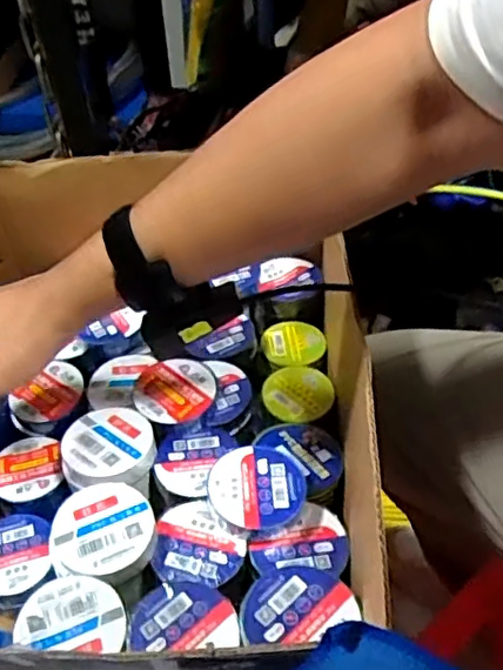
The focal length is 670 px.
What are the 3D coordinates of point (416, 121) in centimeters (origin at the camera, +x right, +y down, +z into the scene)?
(7.5, -9.8, 33.1)

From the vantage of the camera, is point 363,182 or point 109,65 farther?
point 109,65

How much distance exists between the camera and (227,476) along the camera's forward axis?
45.9 centimetres

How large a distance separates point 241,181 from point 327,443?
0.23 metres

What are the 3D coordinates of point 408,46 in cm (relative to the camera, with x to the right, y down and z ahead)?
(7.0, -13.0, 32.7)

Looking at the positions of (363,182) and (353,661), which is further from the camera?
(363,182)

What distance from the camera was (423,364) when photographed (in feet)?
1.84

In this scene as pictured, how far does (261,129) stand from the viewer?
1.129 ft

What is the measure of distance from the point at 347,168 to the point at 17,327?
0.22 metres

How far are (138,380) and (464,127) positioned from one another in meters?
0.32

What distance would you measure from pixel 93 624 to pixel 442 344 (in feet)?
1.17

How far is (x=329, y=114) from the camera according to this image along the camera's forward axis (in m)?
0.34

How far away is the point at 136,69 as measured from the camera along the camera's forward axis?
1655mm

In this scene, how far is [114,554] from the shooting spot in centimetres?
41.9

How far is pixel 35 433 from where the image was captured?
540 mm

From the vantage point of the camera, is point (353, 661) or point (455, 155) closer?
point (353, 661)

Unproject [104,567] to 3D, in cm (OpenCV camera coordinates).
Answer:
(-9.5, 15.0, 41.2)

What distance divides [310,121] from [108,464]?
0.886 feet

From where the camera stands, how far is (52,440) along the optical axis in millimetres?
536

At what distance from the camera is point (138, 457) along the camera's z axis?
473 mm

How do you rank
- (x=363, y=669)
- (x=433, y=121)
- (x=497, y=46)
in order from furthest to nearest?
(x=433, y=121) > (x=497, y=46) > (x=363, y=669)

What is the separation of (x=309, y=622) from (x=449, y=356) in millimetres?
264

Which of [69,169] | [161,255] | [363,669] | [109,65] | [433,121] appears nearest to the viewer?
[363,669]
